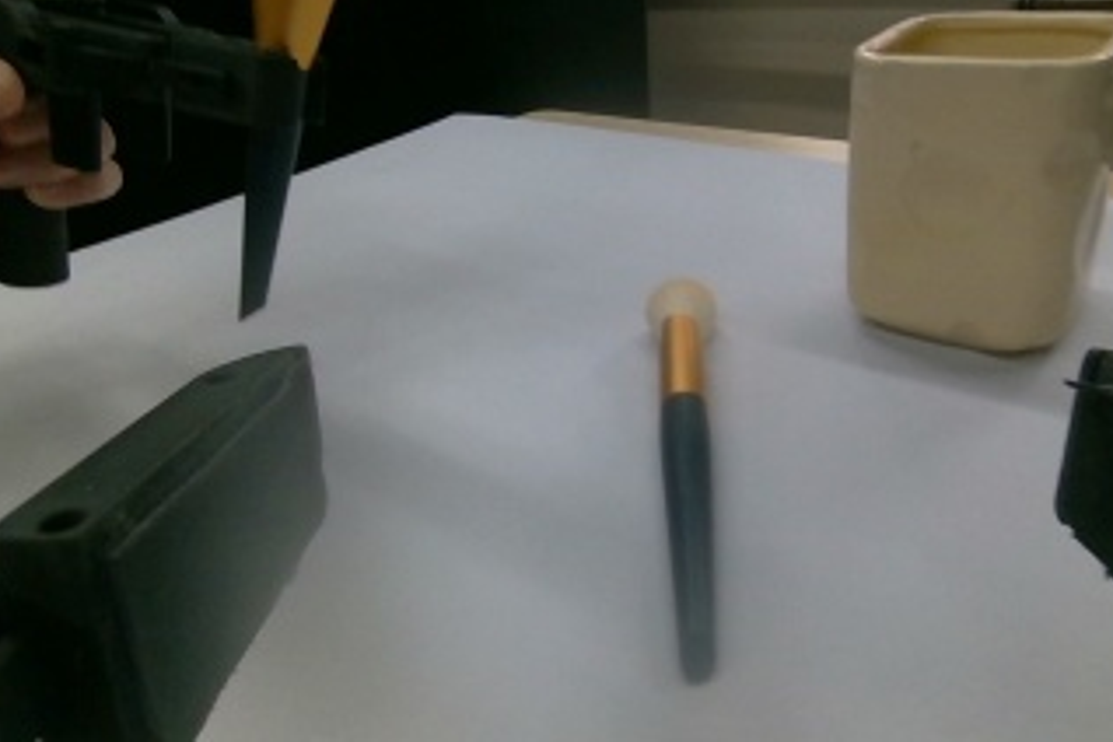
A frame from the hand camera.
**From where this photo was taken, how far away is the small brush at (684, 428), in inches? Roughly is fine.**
10 in

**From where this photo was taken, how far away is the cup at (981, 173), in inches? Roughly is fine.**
10 in

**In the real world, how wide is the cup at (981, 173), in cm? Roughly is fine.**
8 cm

